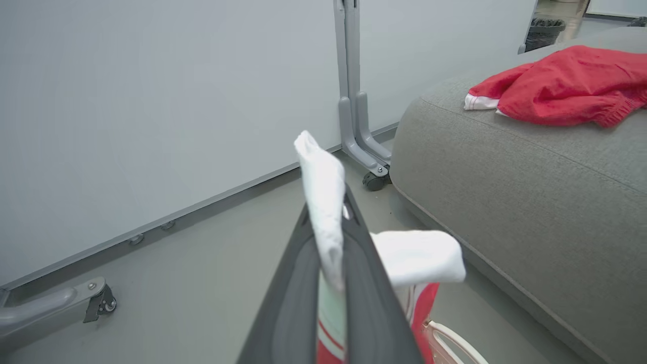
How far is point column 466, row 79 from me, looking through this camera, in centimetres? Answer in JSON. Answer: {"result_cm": 46.9}
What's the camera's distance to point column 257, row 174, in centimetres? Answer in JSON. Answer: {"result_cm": 72.3}
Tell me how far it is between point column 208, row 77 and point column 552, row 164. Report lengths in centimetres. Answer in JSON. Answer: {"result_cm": 62.3}
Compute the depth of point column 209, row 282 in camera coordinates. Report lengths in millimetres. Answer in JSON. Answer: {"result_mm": 569}
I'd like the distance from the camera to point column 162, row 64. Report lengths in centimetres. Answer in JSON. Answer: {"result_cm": 48.3}
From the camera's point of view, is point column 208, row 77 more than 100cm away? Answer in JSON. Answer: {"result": false}
